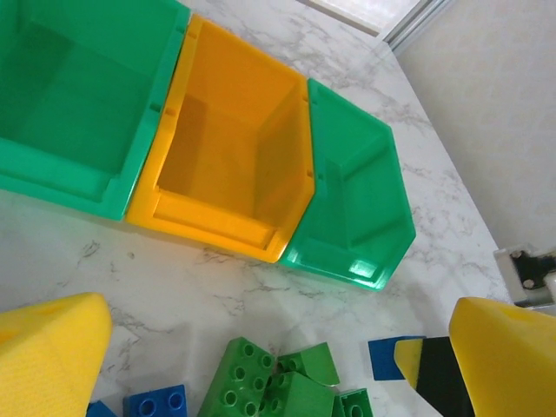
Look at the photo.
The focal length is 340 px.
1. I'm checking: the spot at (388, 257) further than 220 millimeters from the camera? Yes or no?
yes
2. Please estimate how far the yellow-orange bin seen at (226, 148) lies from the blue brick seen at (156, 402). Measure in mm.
225 millimeters
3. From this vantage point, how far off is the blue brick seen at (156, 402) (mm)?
192 millimeters
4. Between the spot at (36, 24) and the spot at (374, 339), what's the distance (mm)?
415 millimeters
